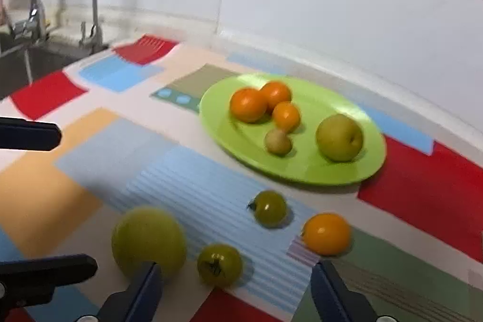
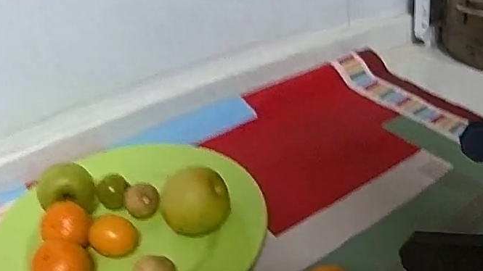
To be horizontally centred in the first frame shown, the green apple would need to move left.
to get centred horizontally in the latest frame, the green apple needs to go right.
